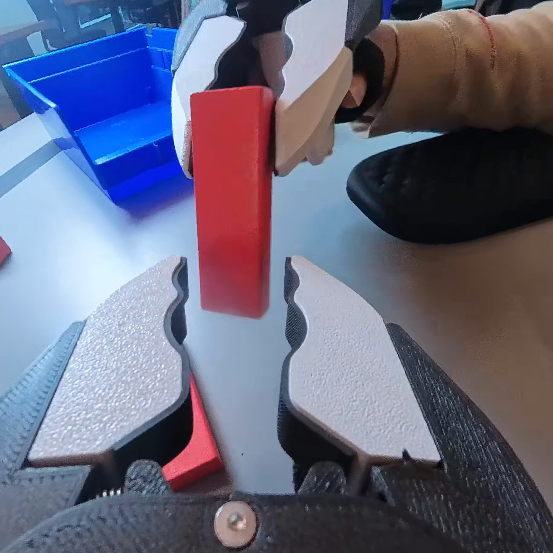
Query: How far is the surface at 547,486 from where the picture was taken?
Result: approx. 15.9 cm
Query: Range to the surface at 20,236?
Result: approx. 32.2 cm
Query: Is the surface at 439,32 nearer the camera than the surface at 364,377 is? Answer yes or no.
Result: no
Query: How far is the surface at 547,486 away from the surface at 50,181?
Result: approx. 50.5 cm
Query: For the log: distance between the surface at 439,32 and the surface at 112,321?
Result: approx. 29.8 cm
